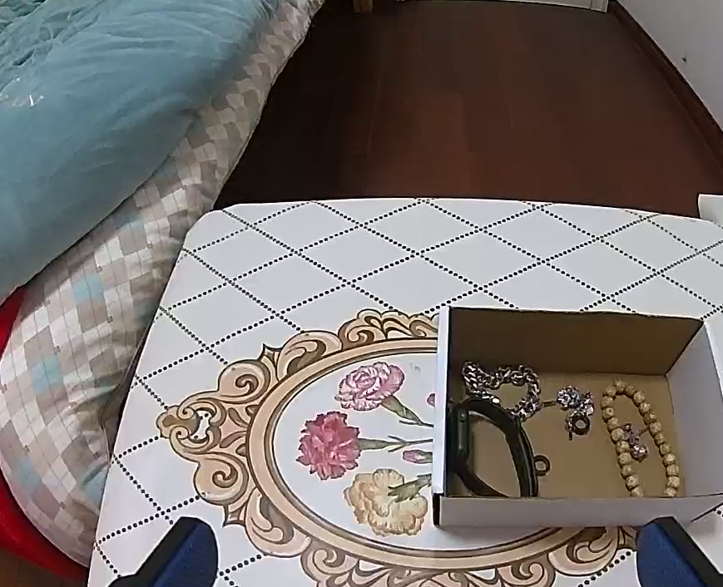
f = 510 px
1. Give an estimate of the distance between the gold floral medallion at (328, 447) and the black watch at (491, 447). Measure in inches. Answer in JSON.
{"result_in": 4.3}
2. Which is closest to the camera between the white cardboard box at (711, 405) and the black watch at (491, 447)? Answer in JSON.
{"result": "white cardboard box"}
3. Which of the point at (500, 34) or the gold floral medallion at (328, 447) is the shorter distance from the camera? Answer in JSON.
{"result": "gold floral medallion at (328, 447)"}
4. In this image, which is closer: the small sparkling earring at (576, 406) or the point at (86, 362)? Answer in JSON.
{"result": "small sparkling earring at (576, 406)"}
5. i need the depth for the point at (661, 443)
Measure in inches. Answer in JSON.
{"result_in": 11.4}
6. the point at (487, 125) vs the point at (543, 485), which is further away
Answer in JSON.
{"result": "point at (487, 125)"}
